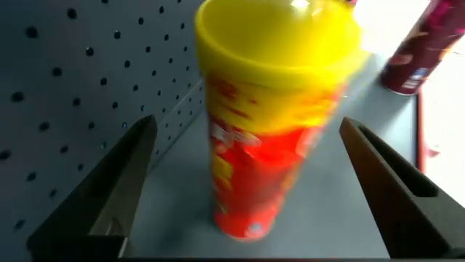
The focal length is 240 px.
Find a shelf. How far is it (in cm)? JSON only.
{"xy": [320, 204], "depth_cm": 26.0}
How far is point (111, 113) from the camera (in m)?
0.201
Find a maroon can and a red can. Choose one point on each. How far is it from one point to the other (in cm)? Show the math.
Maroon can: at (421, 50), depth ≈ 33.3 cm
Red can: at (269, 145), depth ≈ 11.8 cm
Difference in the image plane ≈ 27.9 cm
Depth difference = 33.3 - 11.8 = 21.5 cm
Distance = √(difference in the image plane² + depth difference²) = √(27.9² + 21.5²) = 35.2 cm
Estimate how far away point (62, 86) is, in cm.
15.5
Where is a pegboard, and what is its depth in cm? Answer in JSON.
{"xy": [65, 73], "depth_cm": 15.3}
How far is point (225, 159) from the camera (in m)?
0.137
